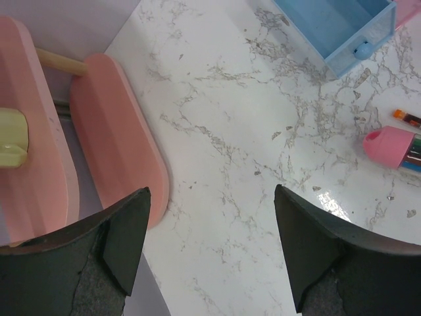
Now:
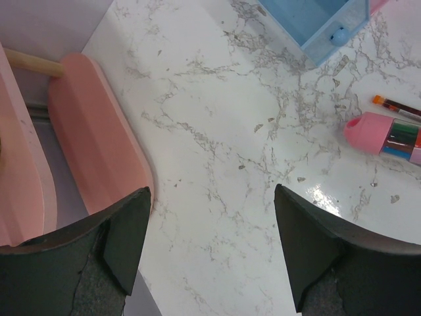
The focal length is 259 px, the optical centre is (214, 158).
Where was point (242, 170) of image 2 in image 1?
[257, 176]
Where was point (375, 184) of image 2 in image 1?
[391, 198]
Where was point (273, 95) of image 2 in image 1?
[292, 104]
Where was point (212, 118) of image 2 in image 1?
[230, 123]
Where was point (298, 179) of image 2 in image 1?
[314, 188]
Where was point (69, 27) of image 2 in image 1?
[94, 29]
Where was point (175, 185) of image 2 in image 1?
[191, 187]
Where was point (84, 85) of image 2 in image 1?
[106, 85]
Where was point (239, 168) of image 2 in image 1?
[255, 173]
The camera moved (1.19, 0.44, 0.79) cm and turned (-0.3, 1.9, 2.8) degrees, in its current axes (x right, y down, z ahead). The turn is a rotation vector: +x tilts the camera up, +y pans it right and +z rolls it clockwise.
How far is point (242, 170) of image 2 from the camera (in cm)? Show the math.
Match in image 1: (257, 176)
Lens distortion: small
Without the rotation = (257, 176) rotated by (0.3, -1.9, -2.8) degrees = (249, 173)
Disparity in x = 249 − 242 = 7 px, too small to triangulate
Depth ≈ 37.8 cm
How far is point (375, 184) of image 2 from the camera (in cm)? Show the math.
Match in image 1: (391, 198)
Lens distortion: small
Without the rotation = (391, 198) rotated by (0.3, -1.9, -2.8) degrees = (380, 187)
Disparity in x = 380 − 375 = 5 px, too small to triangulate
Depth ≈ 29.7 cm
